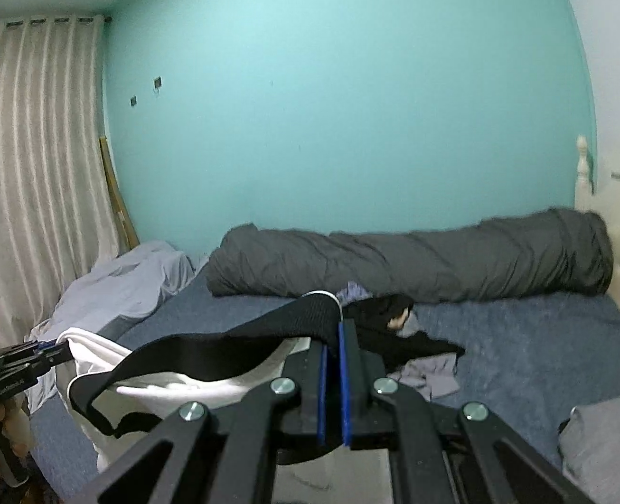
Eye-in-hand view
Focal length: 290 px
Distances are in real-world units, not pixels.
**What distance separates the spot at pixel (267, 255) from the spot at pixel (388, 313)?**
about 0.60 metres

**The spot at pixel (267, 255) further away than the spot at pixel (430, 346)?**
yep

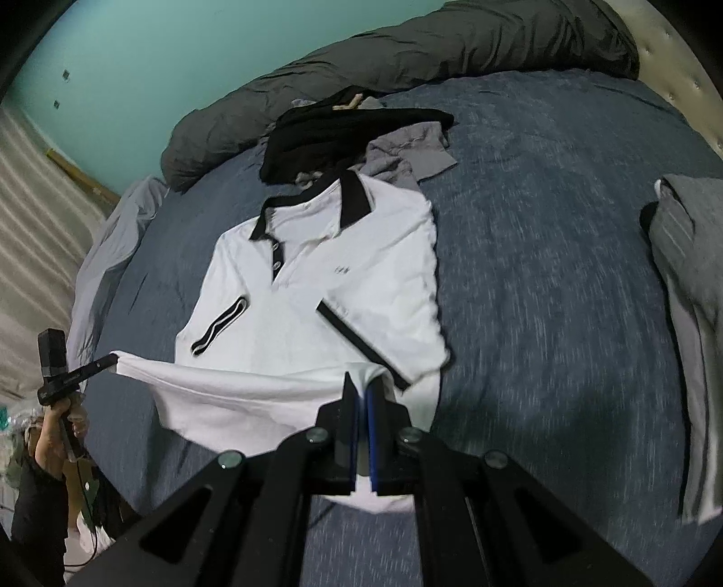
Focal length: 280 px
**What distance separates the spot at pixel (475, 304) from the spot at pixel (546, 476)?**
about 0.20 metres

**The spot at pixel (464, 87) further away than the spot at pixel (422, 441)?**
yep

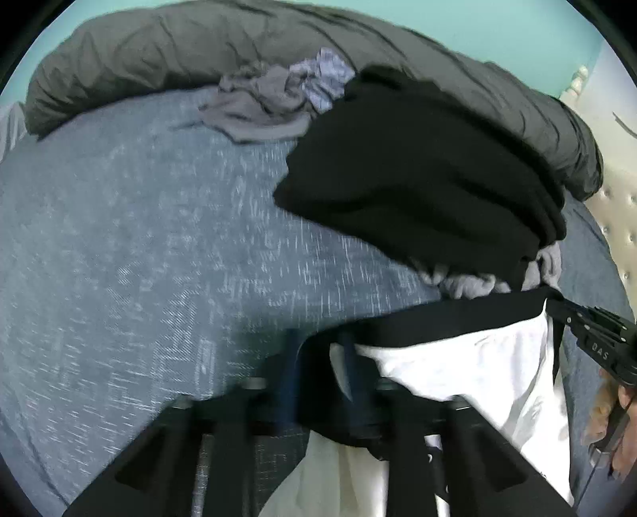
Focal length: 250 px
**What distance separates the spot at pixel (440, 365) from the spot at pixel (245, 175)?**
about 0.23 metres

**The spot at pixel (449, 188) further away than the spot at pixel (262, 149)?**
nope

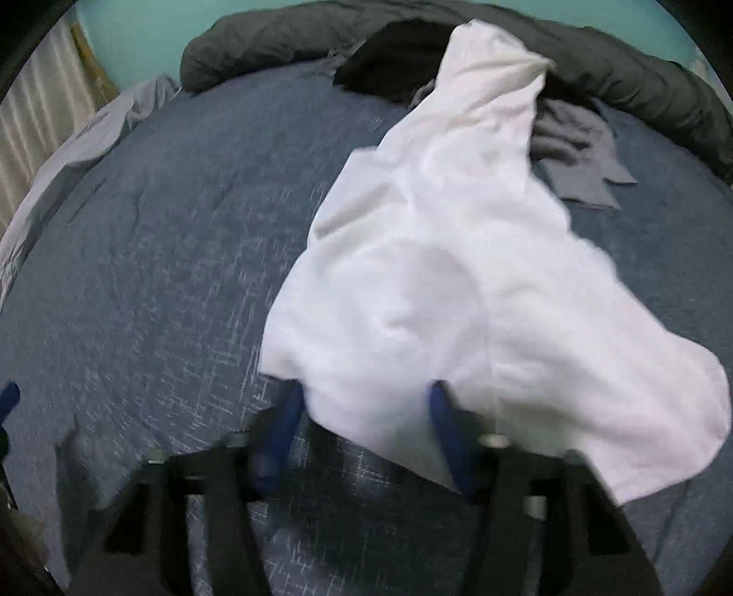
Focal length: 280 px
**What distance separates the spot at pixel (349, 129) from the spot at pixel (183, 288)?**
about 0.23 metres

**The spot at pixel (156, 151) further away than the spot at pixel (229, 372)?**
yep

